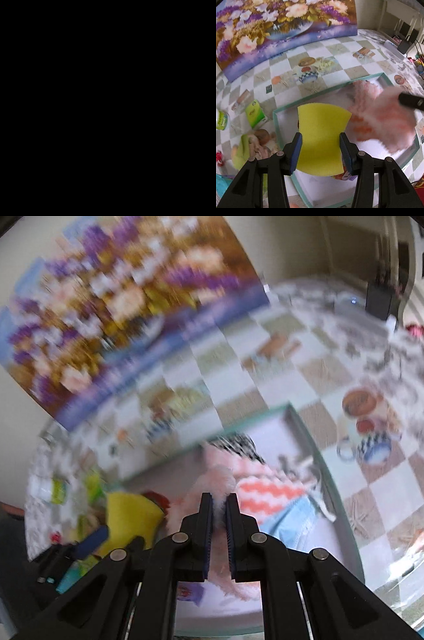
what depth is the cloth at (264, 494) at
about 15.8 centimeters
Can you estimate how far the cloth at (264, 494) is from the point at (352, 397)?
about 17.9 centimeters
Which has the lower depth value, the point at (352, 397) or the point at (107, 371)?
the point at (352, 397)
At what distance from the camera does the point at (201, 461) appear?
about 26.3 centimeters
